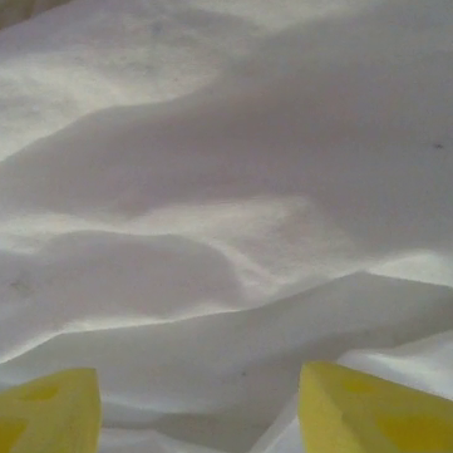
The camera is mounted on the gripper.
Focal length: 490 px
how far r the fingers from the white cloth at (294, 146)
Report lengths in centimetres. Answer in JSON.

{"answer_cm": 9.0}

